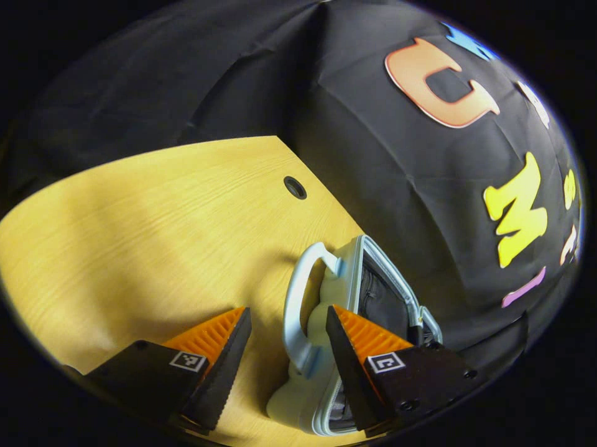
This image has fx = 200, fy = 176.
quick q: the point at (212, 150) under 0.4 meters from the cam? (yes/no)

yes

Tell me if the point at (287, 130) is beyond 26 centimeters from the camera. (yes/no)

yes

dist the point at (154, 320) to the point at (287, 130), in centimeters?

Somewhere around 44.3 centimeters.

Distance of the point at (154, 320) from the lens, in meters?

It's about 0.080 meters away.

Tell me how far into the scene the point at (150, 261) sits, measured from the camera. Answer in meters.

Roughly 0.100 meters from the viewpoint.

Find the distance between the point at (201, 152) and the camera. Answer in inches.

About 7.5 inches.

